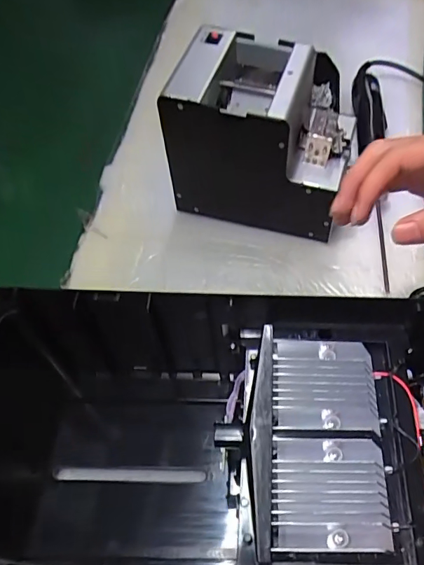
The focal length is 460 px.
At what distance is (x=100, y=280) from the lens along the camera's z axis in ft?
1.67

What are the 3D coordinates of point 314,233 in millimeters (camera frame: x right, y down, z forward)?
(118, -51, 518)

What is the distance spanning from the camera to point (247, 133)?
0.44m

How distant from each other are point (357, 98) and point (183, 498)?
554 mm

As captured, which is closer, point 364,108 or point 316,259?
point 316,259

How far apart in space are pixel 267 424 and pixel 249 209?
291mm

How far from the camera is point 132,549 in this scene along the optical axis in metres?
0.34

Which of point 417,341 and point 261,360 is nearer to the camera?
point 261,360

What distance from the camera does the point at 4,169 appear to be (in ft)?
4.99

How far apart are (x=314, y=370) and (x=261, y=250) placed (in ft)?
0.79

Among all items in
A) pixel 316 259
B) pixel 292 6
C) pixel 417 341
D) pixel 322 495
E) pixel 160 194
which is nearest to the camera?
pixel 322 495

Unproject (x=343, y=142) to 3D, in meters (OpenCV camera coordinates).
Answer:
(0.145, -0.145, 0.507)

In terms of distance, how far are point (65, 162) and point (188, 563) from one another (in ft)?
4.53

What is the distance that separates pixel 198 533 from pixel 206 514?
15 mm

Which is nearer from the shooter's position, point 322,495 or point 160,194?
point 322,495

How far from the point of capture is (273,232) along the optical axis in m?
0.53

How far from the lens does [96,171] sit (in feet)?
5.17

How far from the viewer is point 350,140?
51.1cm

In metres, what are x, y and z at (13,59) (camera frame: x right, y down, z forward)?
(-0.431, -0.484, 1.210)

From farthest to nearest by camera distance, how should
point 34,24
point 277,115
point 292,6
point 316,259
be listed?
1. point 34,24
2. point 292,6
3. point 316,259
4. point 277,115

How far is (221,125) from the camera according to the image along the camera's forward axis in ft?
1.45

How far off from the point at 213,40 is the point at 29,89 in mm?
935

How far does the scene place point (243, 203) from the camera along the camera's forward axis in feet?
1.66
